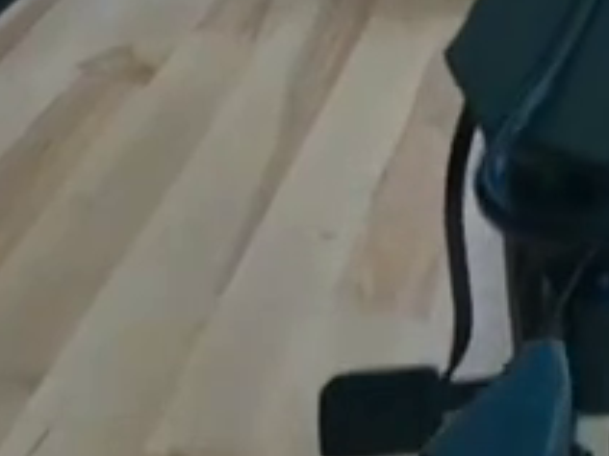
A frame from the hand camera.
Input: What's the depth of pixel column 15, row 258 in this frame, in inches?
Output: 17.0 inches
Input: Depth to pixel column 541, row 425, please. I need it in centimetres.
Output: 7.9 centimetres
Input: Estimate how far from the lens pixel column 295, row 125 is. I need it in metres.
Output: 0.510 metres
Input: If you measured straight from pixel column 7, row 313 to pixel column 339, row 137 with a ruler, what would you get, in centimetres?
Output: 18.3 centimetres
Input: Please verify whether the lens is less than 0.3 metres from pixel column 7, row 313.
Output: no
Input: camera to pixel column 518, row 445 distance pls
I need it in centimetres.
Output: 7.6 centimetres
